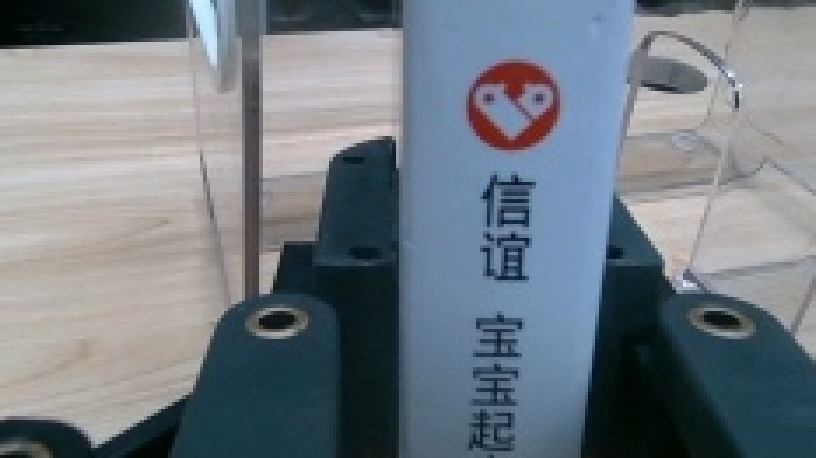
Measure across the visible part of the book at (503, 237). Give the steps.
True span: about 1.8 cm
Opposite edges: (400, 237), (604, 237)
Span in the image = 604 - 400 = 204 px
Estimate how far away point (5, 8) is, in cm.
181.3
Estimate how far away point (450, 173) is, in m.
0.07
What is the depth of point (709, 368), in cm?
6.6
